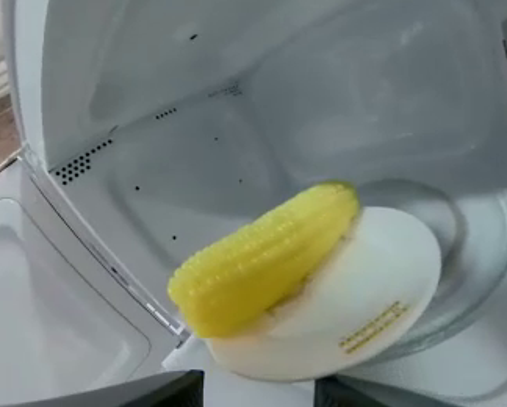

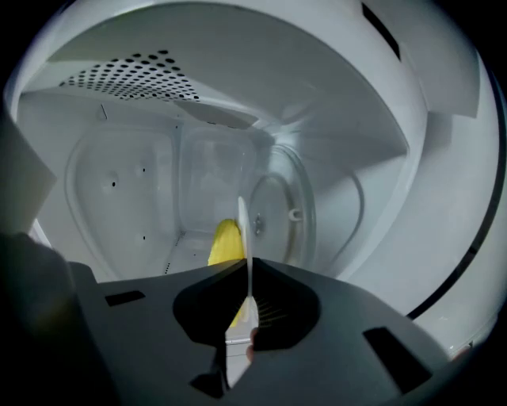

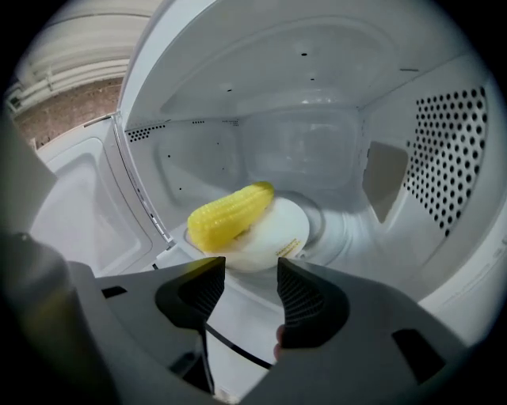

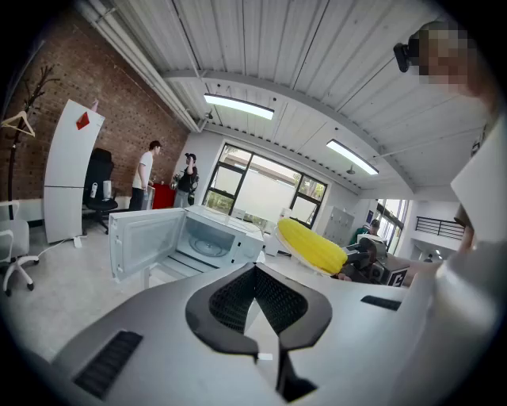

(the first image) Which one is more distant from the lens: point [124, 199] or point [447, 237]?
When point [124, 199] and point [447, 237] are compared by camera distance, the farther is point [124, 199].
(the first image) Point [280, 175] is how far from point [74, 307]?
The real-world distance between point [74, 307] and point [280, 175] is approximately 29.4 cm.
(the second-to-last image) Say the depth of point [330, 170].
Along the camera's viewing axis, point [330, 170] is 23.2 cm out.
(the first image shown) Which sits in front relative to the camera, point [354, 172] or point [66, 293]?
Point [354, 172] and point [66, 293] differ in depth, and the closer of them is point [66, 293].
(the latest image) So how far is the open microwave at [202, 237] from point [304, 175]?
Straight-line distance, the open microwave at [202, 237] to point [304, 175]: 361.0 cm.
